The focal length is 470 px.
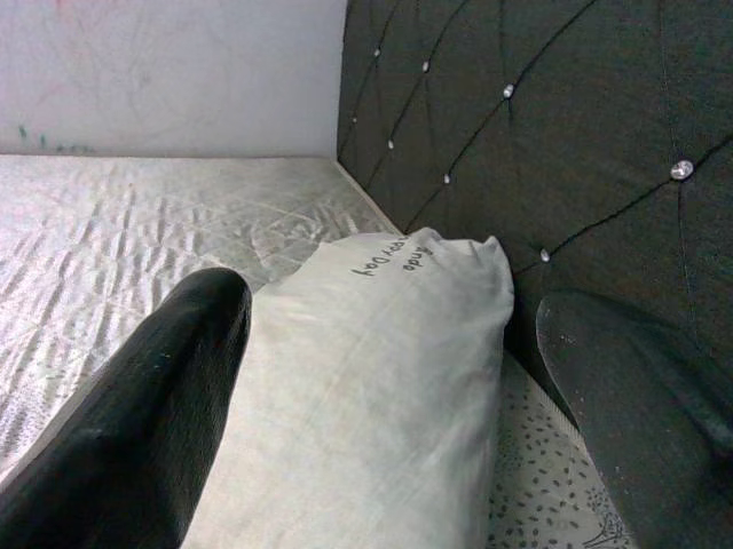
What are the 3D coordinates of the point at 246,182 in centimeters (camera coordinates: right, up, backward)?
(-32.1, 23.6, -121.1)

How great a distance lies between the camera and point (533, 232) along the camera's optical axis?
0.636 m

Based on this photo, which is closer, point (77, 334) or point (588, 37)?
point (588, 37)

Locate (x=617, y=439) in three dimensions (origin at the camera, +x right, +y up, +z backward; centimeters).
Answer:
(4.1, -2.8, -7.5)

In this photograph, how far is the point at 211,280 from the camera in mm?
91

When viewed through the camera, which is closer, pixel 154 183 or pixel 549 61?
pixel 549 61

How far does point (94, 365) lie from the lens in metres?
0.591

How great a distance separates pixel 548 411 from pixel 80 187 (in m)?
1.088

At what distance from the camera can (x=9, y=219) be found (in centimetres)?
90.0

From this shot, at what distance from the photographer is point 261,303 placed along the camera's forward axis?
511 mm

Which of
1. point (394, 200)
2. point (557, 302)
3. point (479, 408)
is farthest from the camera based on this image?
point (394, 200)

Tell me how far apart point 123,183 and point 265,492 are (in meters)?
1.021

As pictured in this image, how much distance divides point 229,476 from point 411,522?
0.430ft

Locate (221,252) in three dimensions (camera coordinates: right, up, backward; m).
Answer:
(-0.283, 0.039, -0.886)

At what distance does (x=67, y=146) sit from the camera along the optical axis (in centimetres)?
124.3

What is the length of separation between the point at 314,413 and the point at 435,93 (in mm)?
679

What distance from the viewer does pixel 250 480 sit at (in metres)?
0.324

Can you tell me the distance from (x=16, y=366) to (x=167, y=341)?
2.158 ft

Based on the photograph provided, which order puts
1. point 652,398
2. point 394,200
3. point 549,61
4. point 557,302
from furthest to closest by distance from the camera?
point 394,200
point 549,61
point 557,302
point 652,398

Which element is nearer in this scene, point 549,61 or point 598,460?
point 598,460

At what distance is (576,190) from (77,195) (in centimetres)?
102.5

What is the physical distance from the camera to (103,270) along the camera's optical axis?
785 mm

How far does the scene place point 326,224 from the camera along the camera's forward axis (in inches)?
41.09
